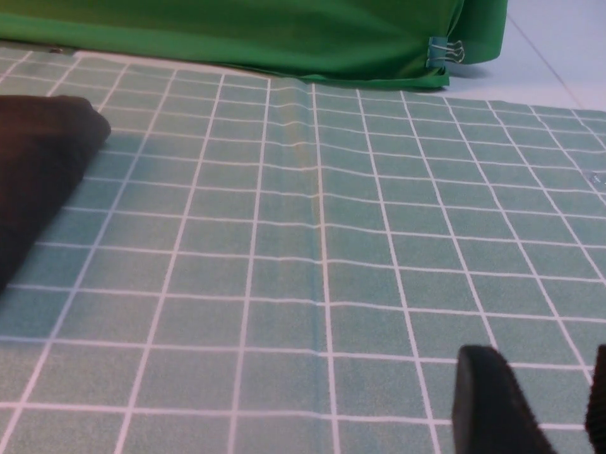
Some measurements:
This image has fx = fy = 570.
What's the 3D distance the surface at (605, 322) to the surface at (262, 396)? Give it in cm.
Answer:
22.1 cm
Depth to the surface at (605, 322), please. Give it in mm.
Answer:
350 mm
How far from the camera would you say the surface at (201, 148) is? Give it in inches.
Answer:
19.3 in
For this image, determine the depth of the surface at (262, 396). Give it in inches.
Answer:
11.2 in
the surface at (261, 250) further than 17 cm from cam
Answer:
yes
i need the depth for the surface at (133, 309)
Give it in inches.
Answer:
12.9 in
